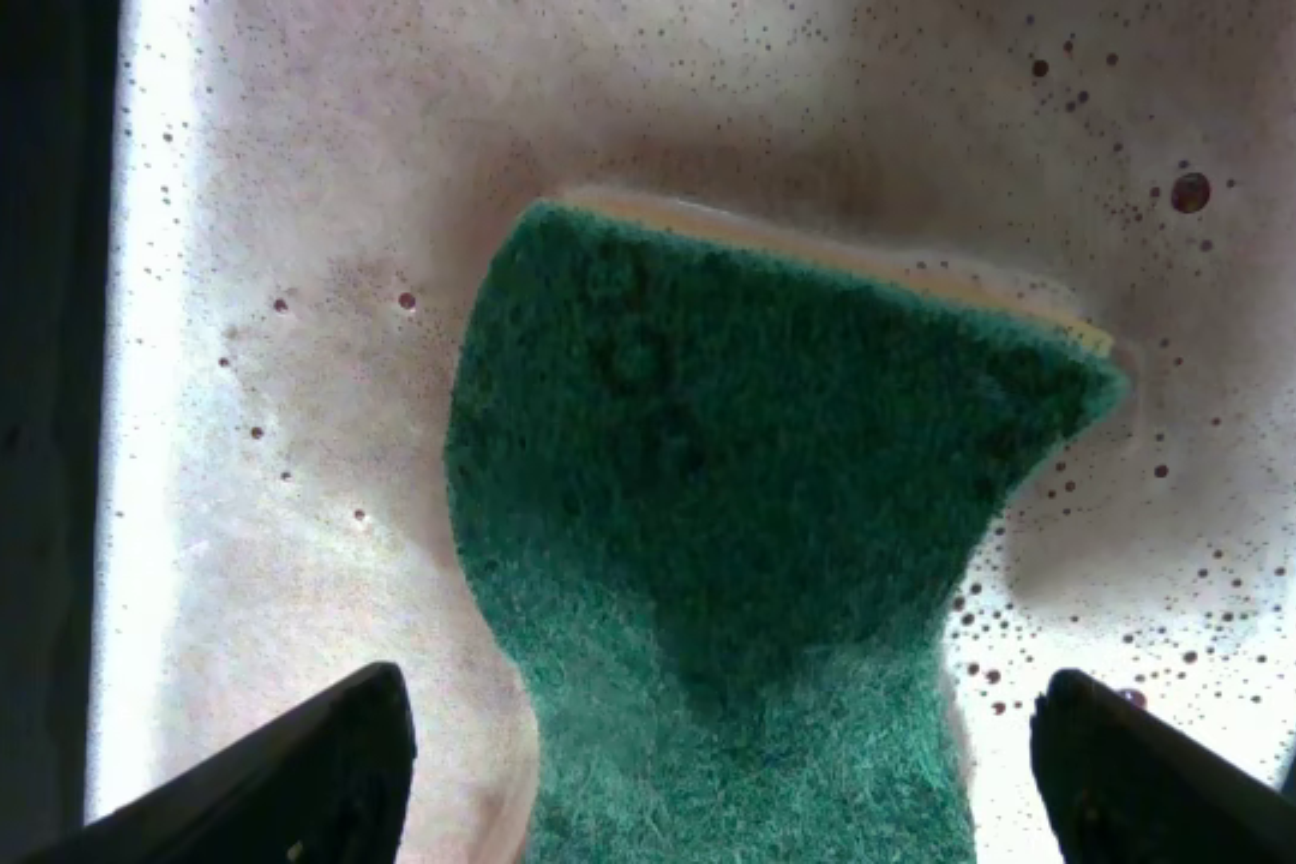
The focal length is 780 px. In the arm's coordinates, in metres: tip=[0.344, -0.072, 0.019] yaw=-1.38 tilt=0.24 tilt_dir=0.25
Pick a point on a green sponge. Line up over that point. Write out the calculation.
Green sponge: pixel (752, 428)
Going straight down, the gripper lands at: (717, 708)
Gap right in the image: about 0.003 m
Gap up in the image: about 0.036 m
Image right, in the arm's axes = (cos(yaw), sin(yaw)) = (cos(-1.38), sin(-1.38)) = (0.190, -0.982)
Image up, in the arm's axes = (-sin(yaw), cos(yaw)) = (0.982, 0.190)
Move = gap right * image right + gap up * image up = 0.003 * (0.190, -0.982) + 0.036 * (0.982, 0.190) = (0.036, 0.004) m
New position = tip + move = (0.344, -0.072) + (0.036, 0.004) = (0.380, -0.068) m
Distance to move = sqrt(0.036^2 + 0.004^2) = 0.036 m
Lined up already (within 0.02 m)? 0.036 >= 0.02, so no
